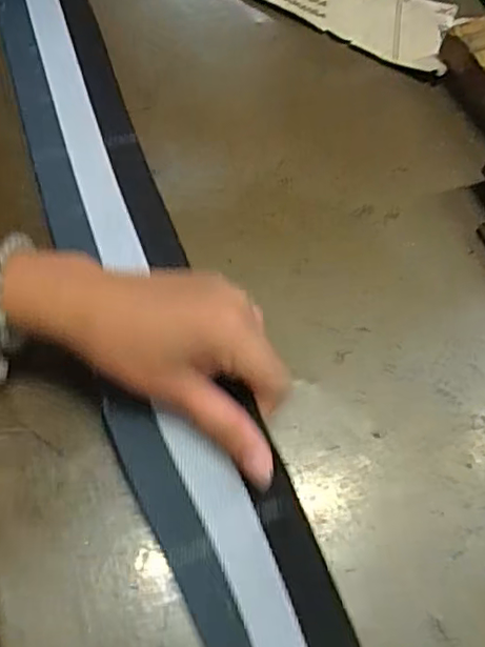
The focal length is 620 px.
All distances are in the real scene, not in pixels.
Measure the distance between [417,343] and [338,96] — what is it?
0.216 metres

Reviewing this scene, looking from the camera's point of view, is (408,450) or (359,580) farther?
(408,450)

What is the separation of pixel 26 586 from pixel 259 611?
4.40 inches

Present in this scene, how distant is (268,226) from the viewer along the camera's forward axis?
0.407m

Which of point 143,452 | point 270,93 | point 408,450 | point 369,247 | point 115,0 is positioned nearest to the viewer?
point 143,452

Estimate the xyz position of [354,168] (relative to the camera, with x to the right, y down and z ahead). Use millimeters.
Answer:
(79, -110, 440)

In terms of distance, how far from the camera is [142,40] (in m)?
0.541

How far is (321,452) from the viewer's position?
13.31 inches

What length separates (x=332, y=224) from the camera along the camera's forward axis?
0.417 metres

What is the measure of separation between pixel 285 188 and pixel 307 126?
6.9cm

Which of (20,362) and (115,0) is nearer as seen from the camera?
(20,362)

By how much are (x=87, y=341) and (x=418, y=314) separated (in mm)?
212

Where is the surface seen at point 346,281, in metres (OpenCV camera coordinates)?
(0.066, -0.027, 0.396)

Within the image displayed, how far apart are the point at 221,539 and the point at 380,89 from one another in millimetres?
358

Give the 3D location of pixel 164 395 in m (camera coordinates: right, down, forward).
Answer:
(-0.037, 0.034, 0.291)

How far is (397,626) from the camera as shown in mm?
308

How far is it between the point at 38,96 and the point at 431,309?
13.05 inches

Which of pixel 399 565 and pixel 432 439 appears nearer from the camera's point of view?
pixel 399 565

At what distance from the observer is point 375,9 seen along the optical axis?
0.516m

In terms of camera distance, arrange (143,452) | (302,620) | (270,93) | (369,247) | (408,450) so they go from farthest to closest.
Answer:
1. (270,93)
2. (369,247)
3. (408,450)
4. (143,452)
5. (302,620)

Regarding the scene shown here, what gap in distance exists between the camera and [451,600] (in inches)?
12.46

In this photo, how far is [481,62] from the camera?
44.2 cm

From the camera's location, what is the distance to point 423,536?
32.8 centimetres
